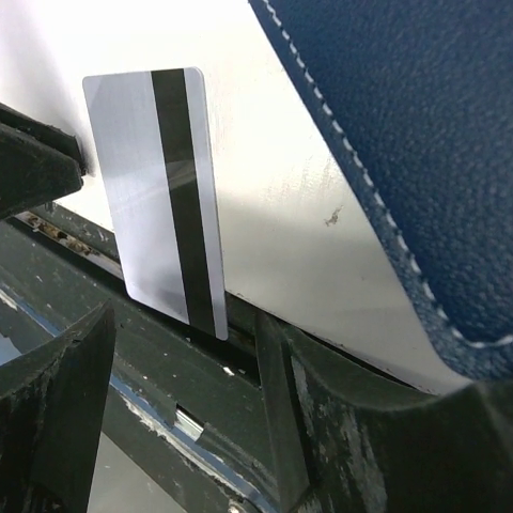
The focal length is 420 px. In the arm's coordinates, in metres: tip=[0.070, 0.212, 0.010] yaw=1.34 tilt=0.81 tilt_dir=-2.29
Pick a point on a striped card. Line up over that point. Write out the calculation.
Striped card: at (148, 114)
Going straight down, the gripper lands at: (187, 312)
Error right in the picture ≈ -0.013 m
Error up in the picture ≈ 0.067 m
Picture right, in the arm's axes = (cos(yaw), sin(yaw)) = (cos(1.34), sin(1.34)) = (0.229, 0.973)
Picture up, in the arm's axes = (-sin(yaw), cos(yaw)) = (-0.973, 0.229)
Move = error right × picture right + error up × picture up = -0.013 × (0.229, 0.973) + 0.067 × (-0.973, 0.229) = (-0.068, 0.003) m
Target = tip + move = (0.070, 0.212) + (-0.068, 0.003) = (0.002, 0.215) m
Distance to move = √((-0.068)² + 0.003²) = 0.068 m
Lined up to begin with (within 0.02 m)? 0.068 ≥ 0.02, so no
